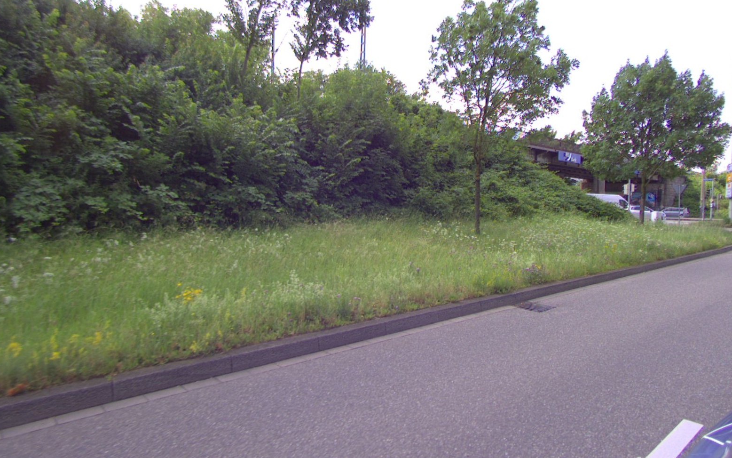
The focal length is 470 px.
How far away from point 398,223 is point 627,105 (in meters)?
17.5

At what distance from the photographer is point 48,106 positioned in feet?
34.3

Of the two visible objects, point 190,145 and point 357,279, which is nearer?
point 357,279

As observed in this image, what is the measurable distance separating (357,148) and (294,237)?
7.27 metres

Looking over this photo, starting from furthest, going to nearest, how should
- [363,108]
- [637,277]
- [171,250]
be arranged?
[363,108] → [637,277] → [171,250]

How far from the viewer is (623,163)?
2455 centimetres

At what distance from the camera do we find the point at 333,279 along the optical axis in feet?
24.4

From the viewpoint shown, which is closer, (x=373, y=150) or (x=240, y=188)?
(x=240, y=188)

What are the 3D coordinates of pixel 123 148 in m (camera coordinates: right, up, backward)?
(-4.86, 1.56, -9.06)

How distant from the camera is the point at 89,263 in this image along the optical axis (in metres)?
6.62

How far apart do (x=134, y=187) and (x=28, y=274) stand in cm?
354

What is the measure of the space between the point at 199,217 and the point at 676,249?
13143 mm

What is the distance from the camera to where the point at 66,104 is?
999cm

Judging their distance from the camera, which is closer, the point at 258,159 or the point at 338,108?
the point at 258,159

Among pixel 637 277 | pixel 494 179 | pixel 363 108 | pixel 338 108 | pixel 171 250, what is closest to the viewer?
pixel 171 250

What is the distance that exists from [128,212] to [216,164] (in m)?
2.29

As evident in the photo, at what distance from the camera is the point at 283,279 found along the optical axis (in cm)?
698

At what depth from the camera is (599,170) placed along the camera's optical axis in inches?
1035

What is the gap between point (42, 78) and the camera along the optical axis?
9485mm

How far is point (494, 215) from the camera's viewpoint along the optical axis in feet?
61.1

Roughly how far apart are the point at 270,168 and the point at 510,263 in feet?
19.9

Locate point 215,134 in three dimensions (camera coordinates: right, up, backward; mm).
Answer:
(-3682, 2213, -11144)

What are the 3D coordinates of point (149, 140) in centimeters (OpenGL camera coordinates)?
(-482, 188, -1007)
